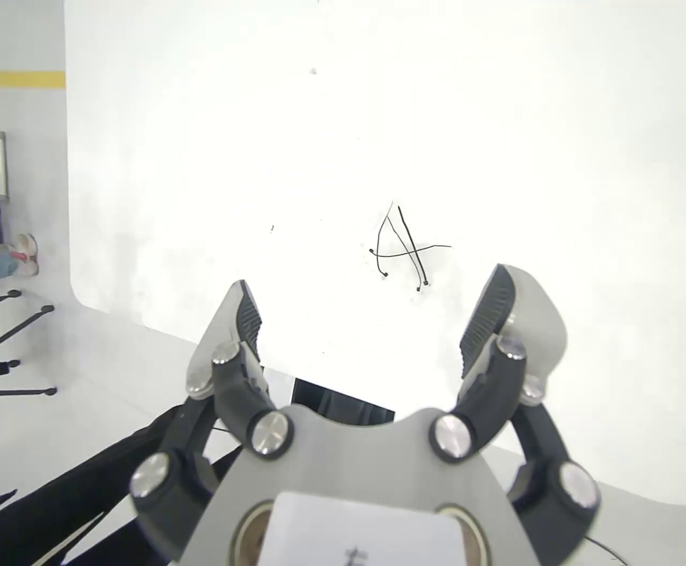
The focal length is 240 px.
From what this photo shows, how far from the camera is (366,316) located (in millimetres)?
309

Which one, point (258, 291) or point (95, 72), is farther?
point (95, 72)

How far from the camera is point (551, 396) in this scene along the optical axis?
0.255 m

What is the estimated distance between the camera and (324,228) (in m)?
0.316

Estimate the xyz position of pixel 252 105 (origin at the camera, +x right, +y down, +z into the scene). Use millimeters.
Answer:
(-156, -223, 334)

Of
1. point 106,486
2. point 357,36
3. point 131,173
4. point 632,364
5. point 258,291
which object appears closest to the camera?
point 632,364

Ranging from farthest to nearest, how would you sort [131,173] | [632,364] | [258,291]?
1. [131,173]
2. [258,291]
3. [632,364]

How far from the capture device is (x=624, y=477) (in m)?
0.242

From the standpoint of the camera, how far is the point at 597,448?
24.7 centimetres

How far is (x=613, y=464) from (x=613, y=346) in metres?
0.125

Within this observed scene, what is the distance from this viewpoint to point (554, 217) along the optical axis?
0.241 meters

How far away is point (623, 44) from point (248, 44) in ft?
1.383

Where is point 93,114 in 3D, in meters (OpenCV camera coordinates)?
(-0.491, -0.273, 0.432)

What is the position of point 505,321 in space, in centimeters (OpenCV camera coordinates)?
(4.9, 2.0, 8.3)

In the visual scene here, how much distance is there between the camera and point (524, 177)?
24.5 cm

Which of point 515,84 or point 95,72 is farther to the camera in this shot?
point 95,72

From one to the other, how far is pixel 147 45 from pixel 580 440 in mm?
796

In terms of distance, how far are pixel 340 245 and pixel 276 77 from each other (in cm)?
24.2

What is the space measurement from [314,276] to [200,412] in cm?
25.5

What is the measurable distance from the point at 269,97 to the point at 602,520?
1546 millimetres

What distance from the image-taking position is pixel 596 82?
22.2 centimetres

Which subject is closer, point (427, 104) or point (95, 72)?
point (427, 104)

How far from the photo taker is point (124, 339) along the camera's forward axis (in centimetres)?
156.1
